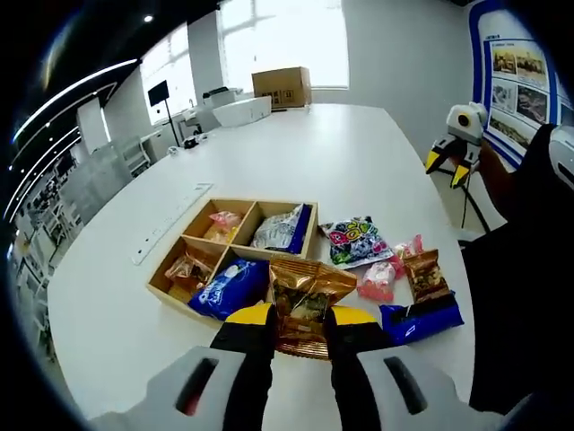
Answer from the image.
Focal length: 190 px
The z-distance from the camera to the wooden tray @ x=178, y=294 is 21.4 centimetres.
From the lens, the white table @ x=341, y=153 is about 54.1 centimetres away.
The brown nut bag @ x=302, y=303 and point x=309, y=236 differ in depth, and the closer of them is the brown nut bag @ x=302, y=303.
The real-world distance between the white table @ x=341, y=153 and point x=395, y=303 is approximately 46.2 centimetres.
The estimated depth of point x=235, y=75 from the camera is 199.8 centimetres.
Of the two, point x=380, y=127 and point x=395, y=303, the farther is point x=380, y=127.
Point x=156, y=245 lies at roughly 30.1 centimetres from the camera.
